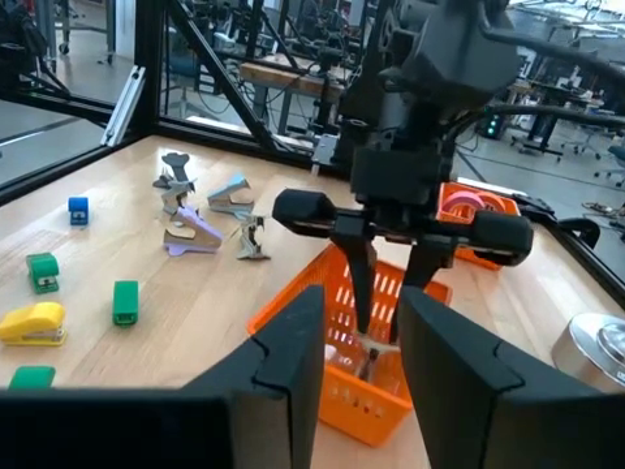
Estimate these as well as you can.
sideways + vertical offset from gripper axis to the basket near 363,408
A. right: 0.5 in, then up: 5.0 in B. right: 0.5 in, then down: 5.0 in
B
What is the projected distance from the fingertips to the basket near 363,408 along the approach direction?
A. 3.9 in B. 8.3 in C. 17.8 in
A
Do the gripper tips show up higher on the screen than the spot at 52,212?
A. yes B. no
B
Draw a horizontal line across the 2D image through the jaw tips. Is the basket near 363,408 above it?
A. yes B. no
B
